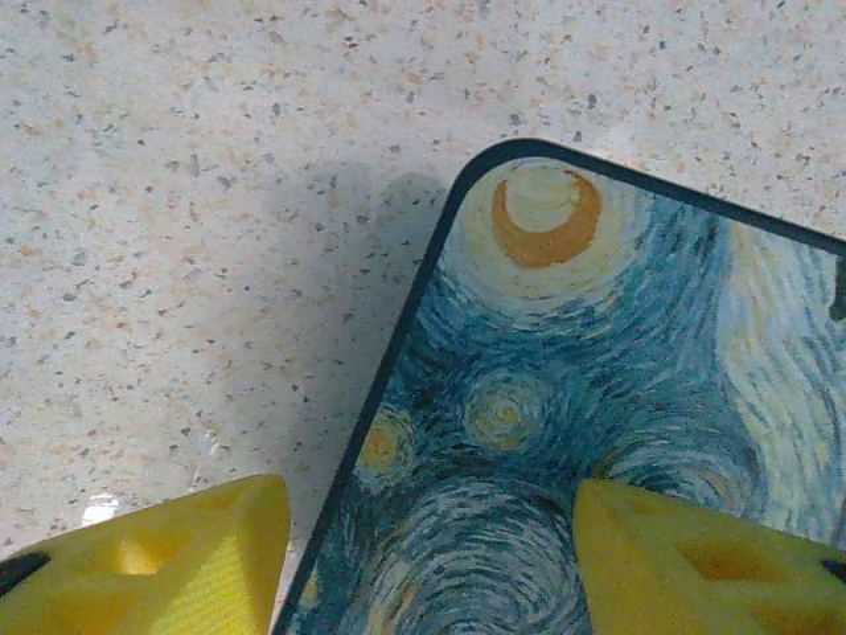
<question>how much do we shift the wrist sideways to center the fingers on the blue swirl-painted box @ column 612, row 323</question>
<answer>Right by 3.5 centimetres</answer>
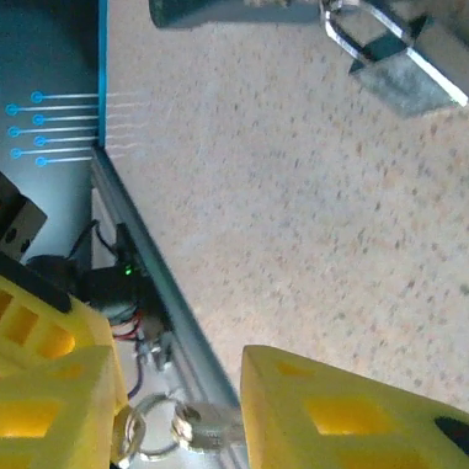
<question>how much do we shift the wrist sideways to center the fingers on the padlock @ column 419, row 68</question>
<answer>Right by 7.1 centimetres</answer>
